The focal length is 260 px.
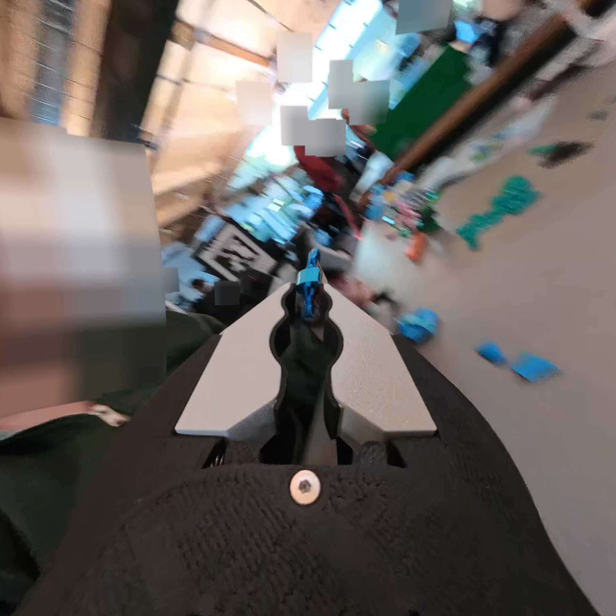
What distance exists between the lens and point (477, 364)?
209 millimetres

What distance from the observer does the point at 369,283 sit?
1.641 feet

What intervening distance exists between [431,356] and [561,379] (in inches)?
3.92

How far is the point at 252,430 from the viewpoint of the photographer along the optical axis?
6.7 centimetres

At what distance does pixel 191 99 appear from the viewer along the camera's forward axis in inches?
165.93

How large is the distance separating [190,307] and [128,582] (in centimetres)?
209.1

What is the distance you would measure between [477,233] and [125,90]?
11.085ft

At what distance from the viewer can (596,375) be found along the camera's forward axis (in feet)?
0.48

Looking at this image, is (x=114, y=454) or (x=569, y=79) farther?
(x=569, y=79)

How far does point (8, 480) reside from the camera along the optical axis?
0.686 ft

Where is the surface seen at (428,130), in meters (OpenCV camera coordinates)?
(0.352, -0.519, 0.755)

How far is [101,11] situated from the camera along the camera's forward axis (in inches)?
77.89

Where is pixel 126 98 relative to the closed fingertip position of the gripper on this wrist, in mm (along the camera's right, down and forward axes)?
(-1694, -1942, 2265)

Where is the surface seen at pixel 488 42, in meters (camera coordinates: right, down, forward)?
(0.458, -0.674, 0.655)

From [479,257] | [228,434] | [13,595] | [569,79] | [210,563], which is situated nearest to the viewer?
[210,563]

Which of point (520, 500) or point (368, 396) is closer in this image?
point (520, 500)

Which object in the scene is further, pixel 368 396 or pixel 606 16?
pixel 606 16

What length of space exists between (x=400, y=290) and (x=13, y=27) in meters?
3.06

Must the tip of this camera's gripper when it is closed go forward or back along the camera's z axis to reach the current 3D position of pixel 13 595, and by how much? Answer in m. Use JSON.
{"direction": "forward", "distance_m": 0.025}

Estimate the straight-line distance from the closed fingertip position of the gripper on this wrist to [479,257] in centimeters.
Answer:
25.3

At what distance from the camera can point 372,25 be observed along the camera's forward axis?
467.9 centimetres

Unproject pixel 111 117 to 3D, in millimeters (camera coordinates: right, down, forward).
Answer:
(-1898, -1842, 2496)

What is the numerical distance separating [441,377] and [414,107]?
0.96 m

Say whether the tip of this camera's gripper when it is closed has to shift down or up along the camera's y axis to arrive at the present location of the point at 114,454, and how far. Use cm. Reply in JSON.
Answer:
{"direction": "down", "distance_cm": 4.7}

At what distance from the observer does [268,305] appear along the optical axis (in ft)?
0.37

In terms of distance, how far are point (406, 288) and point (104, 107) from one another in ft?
11.44

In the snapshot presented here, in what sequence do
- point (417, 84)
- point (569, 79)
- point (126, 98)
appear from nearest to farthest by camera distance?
point (569, 79) → point (417, 84) → point (126, 98)
